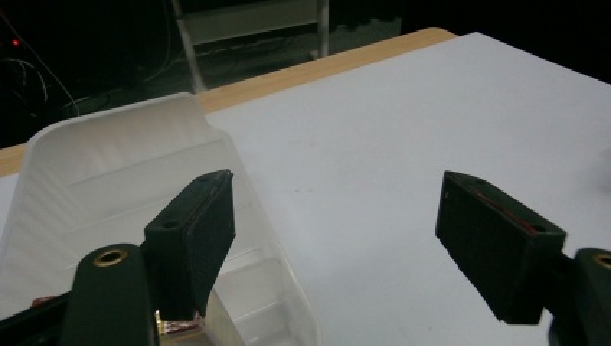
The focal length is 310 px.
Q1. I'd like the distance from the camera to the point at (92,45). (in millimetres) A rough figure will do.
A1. 1306

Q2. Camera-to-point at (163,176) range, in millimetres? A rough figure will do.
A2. 270

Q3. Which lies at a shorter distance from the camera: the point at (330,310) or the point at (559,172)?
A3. point at (330,310)

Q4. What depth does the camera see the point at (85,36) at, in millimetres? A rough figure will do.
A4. 1283

